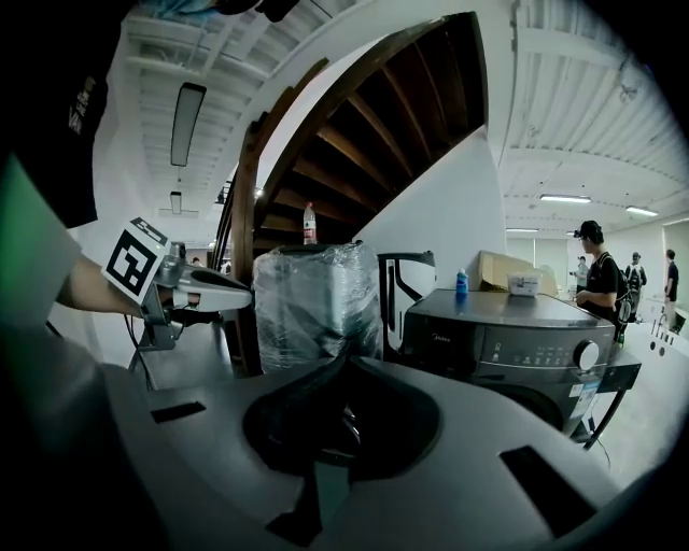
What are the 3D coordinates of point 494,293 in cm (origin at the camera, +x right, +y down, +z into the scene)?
(70.4, 8.1, 62.4)

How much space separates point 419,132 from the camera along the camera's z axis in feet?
3.396

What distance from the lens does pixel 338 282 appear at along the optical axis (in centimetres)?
66.8

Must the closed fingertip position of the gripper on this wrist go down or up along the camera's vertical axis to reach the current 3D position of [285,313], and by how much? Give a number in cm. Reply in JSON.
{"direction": "down", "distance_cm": 12.1}

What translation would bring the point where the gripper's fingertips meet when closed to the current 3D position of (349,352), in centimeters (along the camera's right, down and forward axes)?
(1.4, 28.8, 58.4)

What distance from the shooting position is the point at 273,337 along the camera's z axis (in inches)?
30.22

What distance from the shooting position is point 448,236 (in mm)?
1498

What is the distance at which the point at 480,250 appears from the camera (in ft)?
4.400

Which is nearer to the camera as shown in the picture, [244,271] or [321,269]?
[321,269]

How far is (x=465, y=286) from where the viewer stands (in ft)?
2.152

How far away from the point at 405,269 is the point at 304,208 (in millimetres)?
983

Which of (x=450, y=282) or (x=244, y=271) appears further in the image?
(x=450, y=282)

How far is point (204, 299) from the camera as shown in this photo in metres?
0.155

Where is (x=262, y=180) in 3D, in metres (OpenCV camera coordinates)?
(-0.834, -0.940, 1.349)

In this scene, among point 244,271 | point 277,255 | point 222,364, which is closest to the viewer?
point 277,255

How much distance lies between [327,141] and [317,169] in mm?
254

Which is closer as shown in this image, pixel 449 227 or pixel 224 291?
pixel 224 291

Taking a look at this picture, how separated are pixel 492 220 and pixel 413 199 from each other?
33.35 inches

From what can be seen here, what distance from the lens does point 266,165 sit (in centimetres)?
127.4

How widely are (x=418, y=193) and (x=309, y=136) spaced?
1304 mm

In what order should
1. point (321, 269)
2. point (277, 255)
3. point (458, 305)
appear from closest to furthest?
1. point (458, 305)
2. point (321, 269)
3. point (277, 255)

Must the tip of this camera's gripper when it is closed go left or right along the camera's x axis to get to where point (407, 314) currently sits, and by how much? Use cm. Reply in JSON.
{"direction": "right", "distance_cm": 17.4}

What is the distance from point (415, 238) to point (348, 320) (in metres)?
1.375

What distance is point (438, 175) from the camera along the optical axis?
1450 mm

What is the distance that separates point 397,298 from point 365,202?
1041 mm

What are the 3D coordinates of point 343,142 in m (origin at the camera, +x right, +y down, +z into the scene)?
(-0.026, -0.948, 0.963)

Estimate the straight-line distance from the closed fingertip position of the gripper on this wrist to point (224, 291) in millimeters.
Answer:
169
